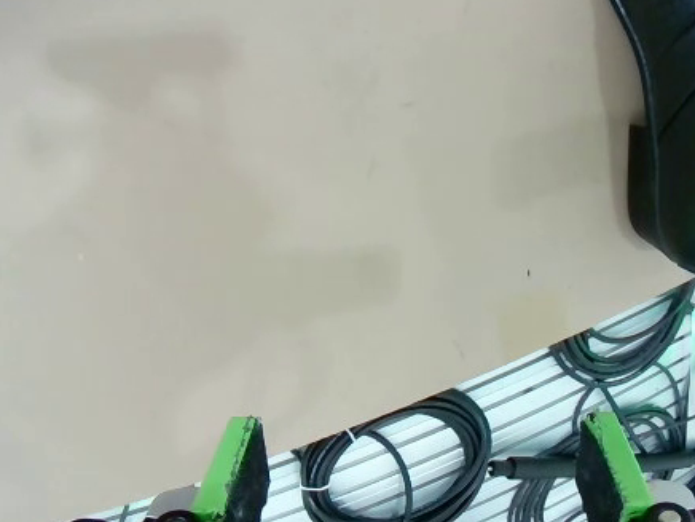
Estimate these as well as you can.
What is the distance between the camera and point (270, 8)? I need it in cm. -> Depth: 22.8 centimeters.
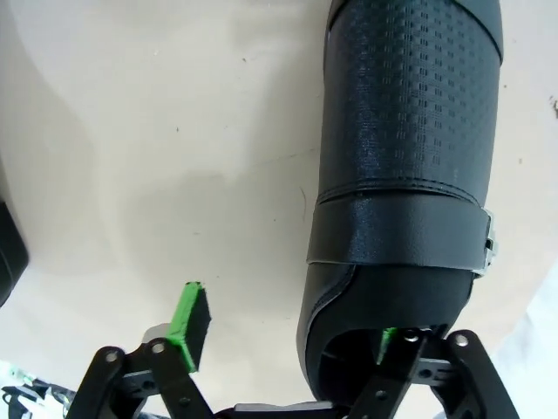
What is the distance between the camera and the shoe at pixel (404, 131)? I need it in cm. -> Depth: 9.1 centimeters.
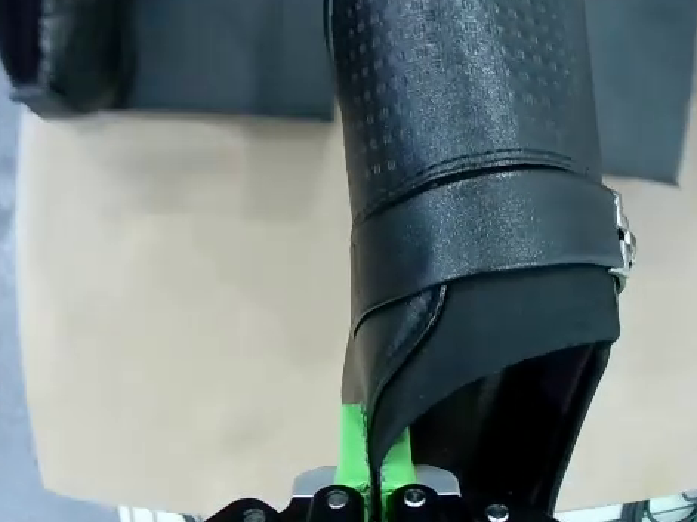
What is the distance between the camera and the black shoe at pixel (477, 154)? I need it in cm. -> Depth: 10.8 centimeters.
